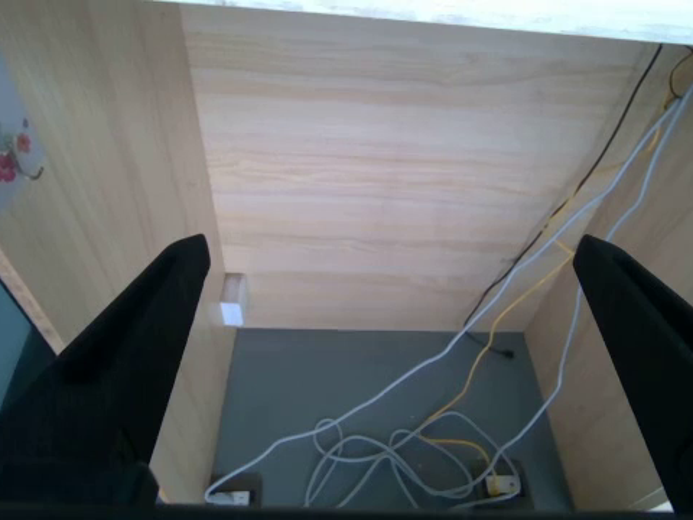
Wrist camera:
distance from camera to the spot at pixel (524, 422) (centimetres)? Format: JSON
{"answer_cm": 103.2}
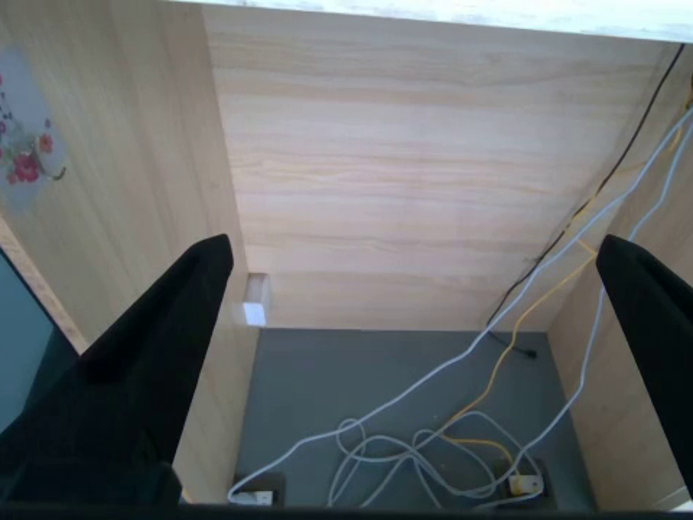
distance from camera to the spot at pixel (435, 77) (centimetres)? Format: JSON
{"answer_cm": 71.6}
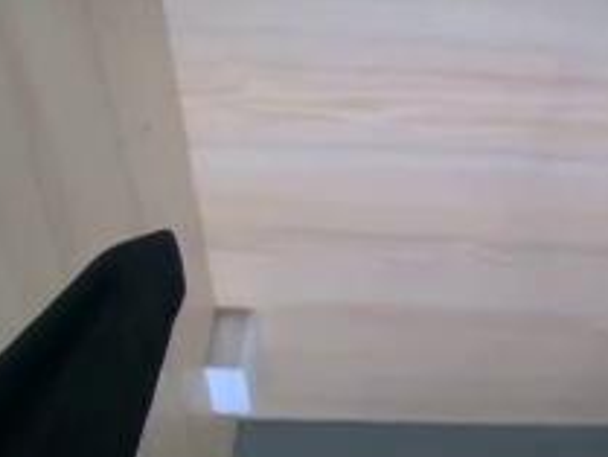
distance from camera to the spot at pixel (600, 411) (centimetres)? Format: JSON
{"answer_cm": 109.2}
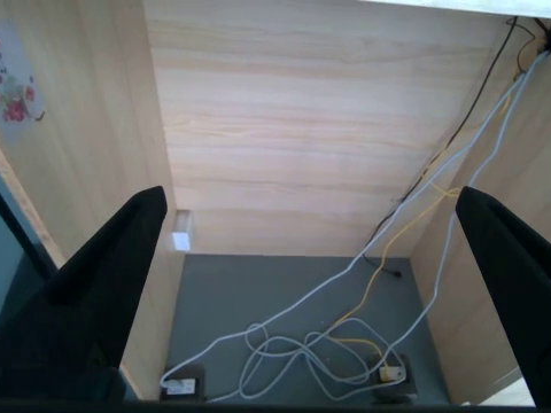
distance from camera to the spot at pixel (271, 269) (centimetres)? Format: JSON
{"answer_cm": 112.9}
